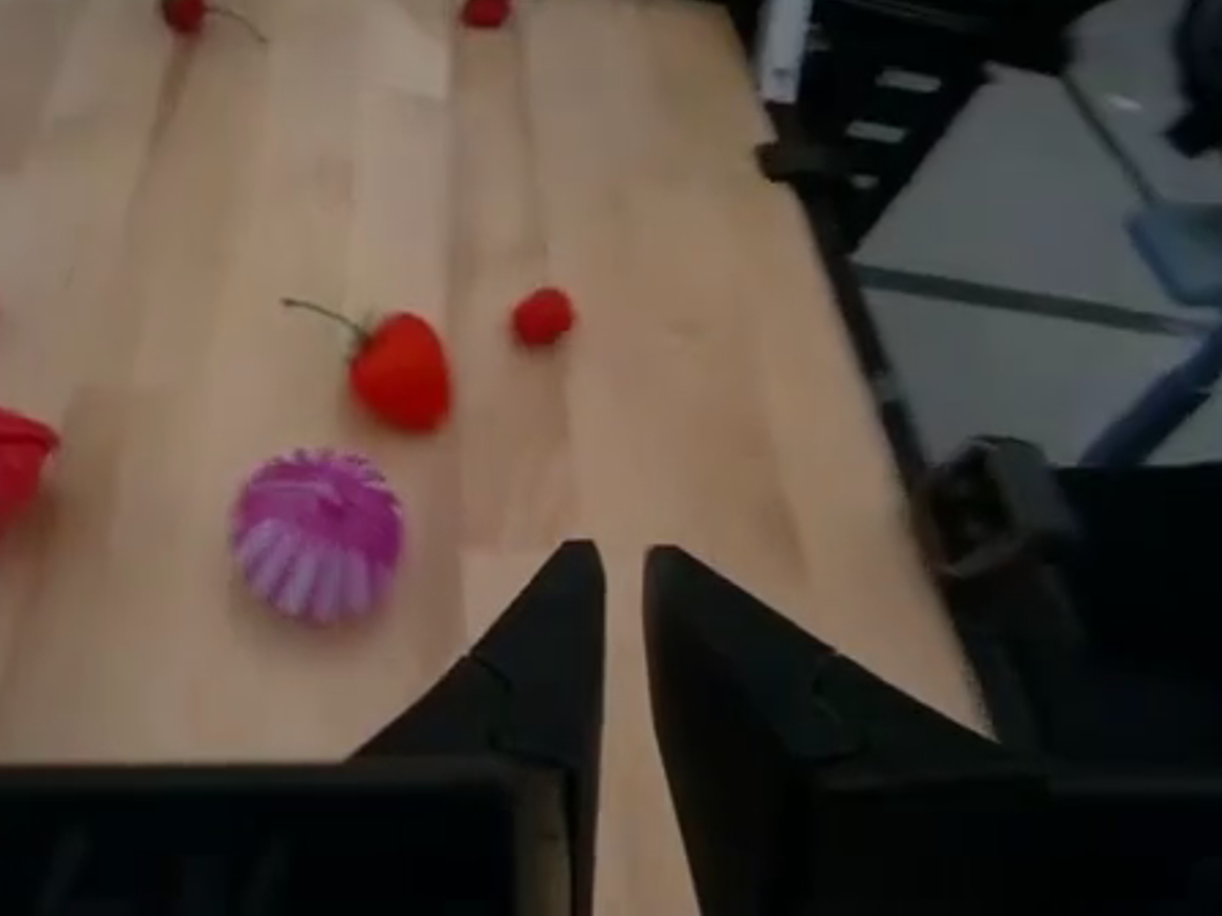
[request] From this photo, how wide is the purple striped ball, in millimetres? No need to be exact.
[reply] Around 54 millimetres.
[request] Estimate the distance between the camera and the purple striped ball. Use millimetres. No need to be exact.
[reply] Around 277 millimetres.
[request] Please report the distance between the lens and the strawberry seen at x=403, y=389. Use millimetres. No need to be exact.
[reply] Around 329 millimetres.
